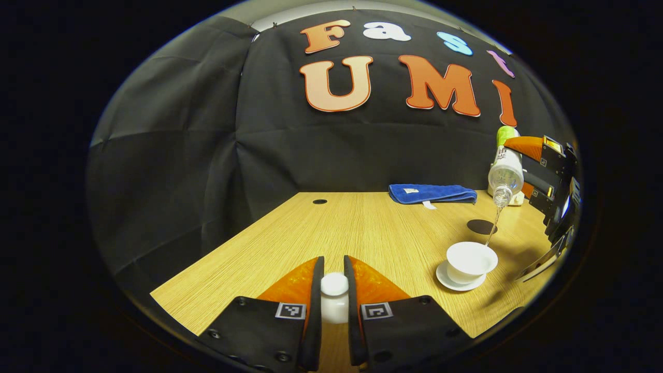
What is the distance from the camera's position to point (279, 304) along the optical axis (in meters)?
0.066

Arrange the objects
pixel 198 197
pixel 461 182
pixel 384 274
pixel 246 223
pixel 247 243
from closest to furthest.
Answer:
pixel 384 274, pixel 247 243, pixel 198 197, pixel 461 182, pixel 246 223

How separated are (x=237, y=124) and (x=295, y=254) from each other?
0.670 m

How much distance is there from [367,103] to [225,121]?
0.584 metres

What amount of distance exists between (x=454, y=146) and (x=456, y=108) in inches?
7.46

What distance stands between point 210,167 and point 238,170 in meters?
0.156

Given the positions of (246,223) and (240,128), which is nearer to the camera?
(240,128)

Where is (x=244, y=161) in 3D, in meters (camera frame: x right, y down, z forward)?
(-0.388, -0.141, 0.661)

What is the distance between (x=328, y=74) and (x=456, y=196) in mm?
760

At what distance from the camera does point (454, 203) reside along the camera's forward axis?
1.619 feet

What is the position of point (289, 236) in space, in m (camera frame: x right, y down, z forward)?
(-0.102, 0.128, 0.377)

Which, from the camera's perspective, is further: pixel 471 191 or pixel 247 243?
pixel 471 191

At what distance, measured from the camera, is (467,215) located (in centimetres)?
38.4

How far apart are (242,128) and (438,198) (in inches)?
34.60

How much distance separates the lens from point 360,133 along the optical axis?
24.56 inches

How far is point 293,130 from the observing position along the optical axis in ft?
2.132

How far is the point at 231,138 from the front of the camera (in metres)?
0.578

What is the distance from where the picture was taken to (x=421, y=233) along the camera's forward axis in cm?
34.9

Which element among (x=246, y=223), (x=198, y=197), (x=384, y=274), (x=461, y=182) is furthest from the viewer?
(x=246, y=223)

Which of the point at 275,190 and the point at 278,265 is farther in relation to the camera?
the point at 275,190

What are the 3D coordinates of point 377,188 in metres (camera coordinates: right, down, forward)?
(0.201, -0.004, 0.705)

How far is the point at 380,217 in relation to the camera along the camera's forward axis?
47.2cm

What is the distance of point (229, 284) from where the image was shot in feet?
0.615
